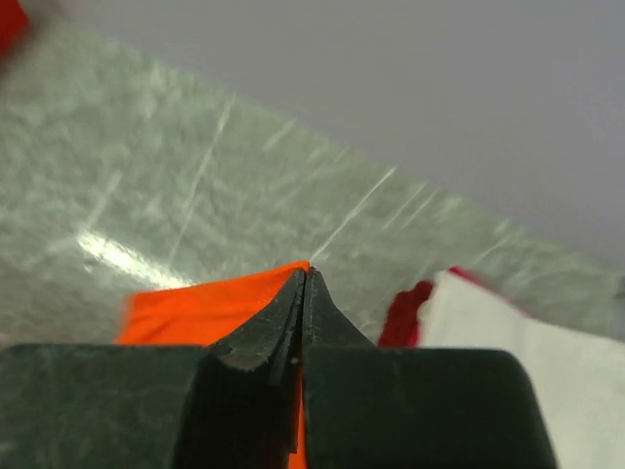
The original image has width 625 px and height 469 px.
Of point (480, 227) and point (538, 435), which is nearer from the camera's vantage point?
point (538, 435)

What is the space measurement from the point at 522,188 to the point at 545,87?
0.476 ft

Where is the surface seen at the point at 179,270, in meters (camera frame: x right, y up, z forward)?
(-0.172, -0.046, 0.469)

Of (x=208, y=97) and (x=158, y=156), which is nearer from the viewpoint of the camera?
(x=158, y=156)

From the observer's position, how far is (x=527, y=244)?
20.49 inches

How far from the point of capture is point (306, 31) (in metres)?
0.383

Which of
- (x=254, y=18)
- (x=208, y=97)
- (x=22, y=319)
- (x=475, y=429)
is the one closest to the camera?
(x=475, y=429)

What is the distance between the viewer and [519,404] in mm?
31

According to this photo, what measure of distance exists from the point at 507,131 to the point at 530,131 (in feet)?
0.069

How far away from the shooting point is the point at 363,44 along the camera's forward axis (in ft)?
1.202

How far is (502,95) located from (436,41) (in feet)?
0.260

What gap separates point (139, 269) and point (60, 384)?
47.7 centimetres

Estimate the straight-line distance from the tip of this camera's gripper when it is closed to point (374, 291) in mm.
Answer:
344

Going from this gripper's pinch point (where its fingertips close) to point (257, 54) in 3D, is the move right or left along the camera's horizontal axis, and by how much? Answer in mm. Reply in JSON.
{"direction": "left", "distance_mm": 67}

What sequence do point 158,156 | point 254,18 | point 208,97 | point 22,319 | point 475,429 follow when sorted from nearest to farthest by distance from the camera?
point 475,429
point 254,18
point 22,319
point 158,156
point 208,97

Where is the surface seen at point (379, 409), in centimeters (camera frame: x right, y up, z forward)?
(0.5, -1.4, 3.1)

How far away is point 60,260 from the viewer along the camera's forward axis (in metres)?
0.461

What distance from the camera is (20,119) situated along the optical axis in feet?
1.710

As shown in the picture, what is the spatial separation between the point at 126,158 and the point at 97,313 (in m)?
0.206

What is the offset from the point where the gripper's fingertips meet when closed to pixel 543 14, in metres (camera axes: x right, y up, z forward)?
(0.168, 0.177, 0.127)

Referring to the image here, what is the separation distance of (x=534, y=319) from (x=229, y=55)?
506 millimetres

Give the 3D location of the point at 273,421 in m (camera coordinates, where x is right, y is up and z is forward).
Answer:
(-0.007, -0.030, 0.061)

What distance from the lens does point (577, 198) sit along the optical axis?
41.9cm

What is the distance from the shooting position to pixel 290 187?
520mm

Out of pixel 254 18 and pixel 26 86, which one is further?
pixel 26 86

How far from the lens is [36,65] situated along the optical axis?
553 mm

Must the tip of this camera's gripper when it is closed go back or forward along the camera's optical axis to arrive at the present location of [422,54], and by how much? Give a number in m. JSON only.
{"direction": "forward", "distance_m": 0.199}
